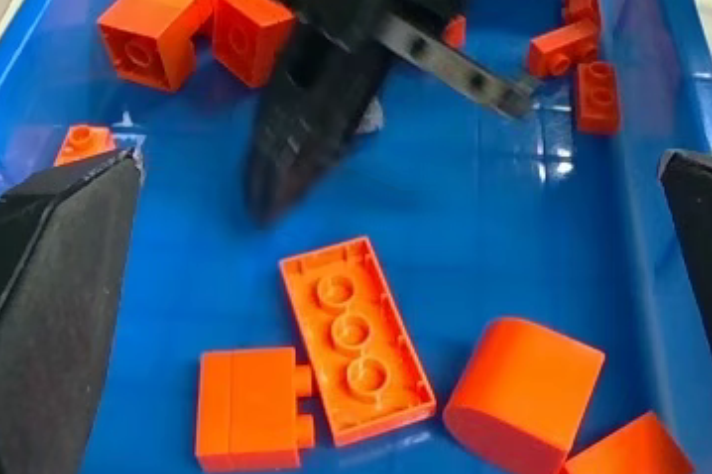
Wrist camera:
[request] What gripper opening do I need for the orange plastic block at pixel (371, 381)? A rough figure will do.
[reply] 3 cm
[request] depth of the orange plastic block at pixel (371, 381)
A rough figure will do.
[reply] 22 cm
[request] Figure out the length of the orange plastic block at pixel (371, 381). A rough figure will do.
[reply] 6 cm
